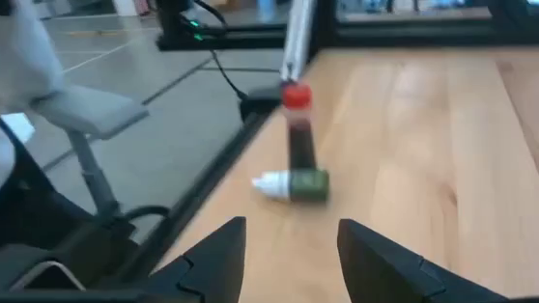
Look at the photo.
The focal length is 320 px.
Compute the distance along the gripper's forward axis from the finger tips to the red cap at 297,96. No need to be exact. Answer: Around 8 cm
